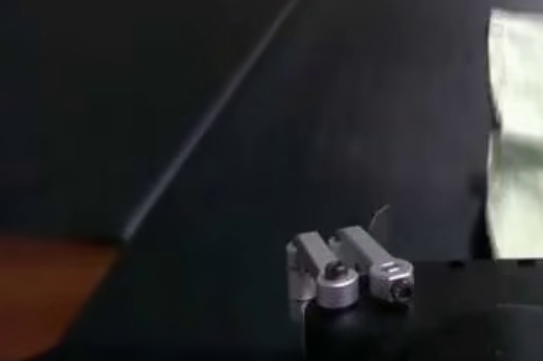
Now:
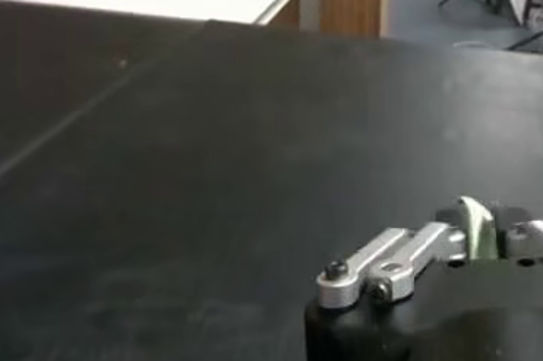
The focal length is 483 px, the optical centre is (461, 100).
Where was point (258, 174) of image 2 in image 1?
[402, 21]
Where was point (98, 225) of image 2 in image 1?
[332, 45]
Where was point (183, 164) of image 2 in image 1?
[360, 19]
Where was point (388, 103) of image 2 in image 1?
out of view
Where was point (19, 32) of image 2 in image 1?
out of view
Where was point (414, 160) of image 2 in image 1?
[490, 9]
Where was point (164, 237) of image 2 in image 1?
[365, 48]
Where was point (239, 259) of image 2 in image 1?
[405, 55]
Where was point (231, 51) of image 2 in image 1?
out of view
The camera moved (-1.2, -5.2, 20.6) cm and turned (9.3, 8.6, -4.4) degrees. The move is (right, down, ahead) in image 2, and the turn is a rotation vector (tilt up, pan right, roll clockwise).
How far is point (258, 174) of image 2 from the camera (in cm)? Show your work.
Match in image 1: (402, 21)
Lens distortion: small
With the camera's turn undone = (402, 21) rotated by (-9.3, -8.6, 4.4) degrees = (331, 92)
Shift in y = 92 - 174 = -82 px
Pixels from centre = 92 - 100 = -8 px
Depth = (focal length × move down - pixels from centre × move ahead) / shift = (483 × (-5.2) - (-8) × 20.6) / (-82) = (-2511.6 - (-164.8)) / (-82) = -2346.8 / (-82) = 28.6 cm
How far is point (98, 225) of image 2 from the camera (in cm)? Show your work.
Match in image 1: (332, 45)
Lens distortion: small
With the camera's turn undone = (332, 45) rotated by (-9.3, -8.6, 4.4) degrees = (253, 110)
Shift in x = 253 - 98 = 155 px
Pixels from centre = 253 - 461 = -208 px
Depth = (focal length × move right - pixels from centre × move ahead) / shift = (483 × (-1.2) - (-208) × 20.6) / 155 = (-579.6 - (-4284.8)) / 155 = 3705.2 / 155 = 23.9 cm
